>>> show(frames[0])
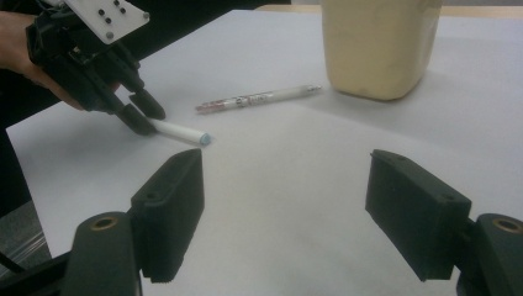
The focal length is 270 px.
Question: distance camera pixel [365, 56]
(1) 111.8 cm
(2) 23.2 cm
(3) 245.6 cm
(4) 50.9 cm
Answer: (2)

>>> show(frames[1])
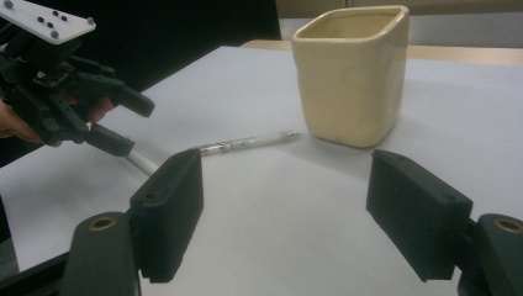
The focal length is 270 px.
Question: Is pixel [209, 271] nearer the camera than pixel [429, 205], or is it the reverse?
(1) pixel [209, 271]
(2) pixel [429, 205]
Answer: (2)

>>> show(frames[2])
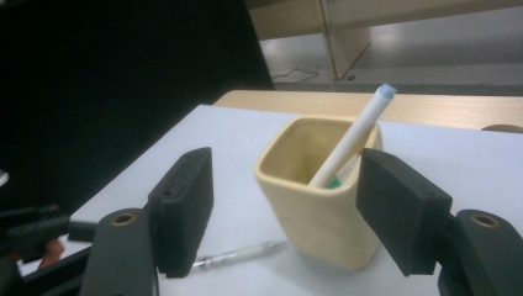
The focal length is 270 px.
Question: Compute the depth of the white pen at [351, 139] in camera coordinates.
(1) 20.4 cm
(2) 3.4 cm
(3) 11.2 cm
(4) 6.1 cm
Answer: (1)

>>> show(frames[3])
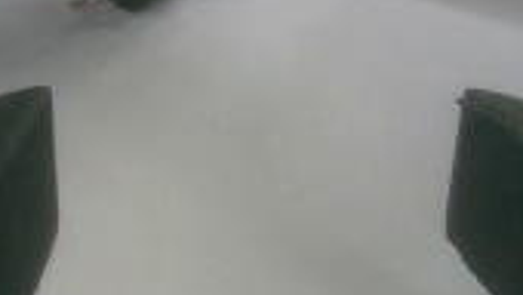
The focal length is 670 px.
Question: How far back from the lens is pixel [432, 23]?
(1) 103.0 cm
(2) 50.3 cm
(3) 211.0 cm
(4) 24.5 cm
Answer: (4)

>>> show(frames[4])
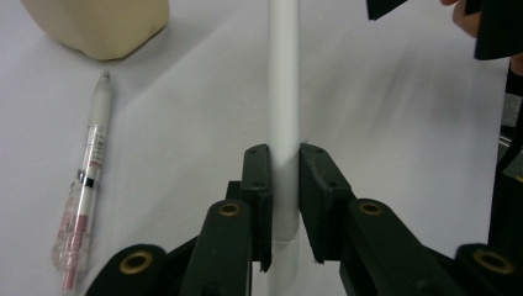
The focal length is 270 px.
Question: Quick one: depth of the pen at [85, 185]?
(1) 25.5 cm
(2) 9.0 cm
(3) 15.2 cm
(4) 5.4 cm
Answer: (3)

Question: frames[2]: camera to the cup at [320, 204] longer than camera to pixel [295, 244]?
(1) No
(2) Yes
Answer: (1)

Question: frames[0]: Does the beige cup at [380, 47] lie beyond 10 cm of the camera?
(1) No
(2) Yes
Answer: (2)

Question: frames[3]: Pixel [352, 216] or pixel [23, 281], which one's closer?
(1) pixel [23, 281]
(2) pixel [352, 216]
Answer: (1)

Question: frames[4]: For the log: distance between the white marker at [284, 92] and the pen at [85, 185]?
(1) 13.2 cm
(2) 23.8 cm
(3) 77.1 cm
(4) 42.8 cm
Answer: (1)

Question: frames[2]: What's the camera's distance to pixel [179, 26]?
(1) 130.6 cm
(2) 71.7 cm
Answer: (1)

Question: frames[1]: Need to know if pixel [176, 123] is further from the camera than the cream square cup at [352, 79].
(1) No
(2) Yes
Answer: (2)

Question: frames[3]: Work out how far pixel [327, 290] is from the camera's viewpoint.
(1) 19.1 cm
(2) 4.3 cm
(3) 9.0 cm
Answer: (1)

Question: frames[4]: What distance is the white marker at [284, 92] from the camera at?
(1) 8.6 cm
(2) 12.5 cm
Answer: (1)

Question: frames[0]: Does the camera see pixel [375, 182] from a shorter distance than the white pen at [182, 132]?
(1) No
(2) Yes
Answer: (2)

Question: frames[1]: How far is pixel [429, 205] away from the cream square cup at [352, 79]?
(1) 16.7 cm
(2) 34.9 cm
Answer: (1)

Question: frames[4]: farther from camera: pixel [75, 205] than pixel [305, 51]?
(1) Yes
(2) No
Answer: (2)

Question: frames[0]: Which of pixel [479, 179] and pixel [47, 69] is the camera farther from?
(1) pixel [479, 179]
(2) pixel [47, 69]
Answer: (2)

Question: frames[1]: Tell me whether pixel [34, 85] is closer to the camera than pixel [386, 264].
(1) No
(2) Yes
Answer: (1)

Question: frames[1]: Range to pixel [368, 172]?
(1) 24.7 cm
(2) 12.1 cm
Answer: (1)

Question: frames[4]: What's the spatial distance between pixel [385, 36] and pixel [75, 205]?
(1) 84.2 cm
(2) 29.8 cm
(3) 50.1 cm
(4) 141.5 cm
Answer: (2)

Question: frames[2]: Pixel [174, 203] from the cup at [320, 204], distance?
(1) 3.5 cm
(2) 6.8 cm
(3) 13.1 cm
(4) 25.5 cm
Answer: (3)

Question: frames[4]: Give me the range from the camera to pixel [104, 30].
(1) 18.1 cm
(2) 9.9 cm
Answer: (1)

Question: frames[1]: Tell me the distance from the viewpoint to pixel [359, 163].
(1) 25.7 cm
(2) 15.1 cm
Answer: (1)

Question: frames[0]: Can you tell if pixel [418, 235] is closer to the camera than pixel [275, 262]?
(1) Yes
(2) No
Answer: (1)

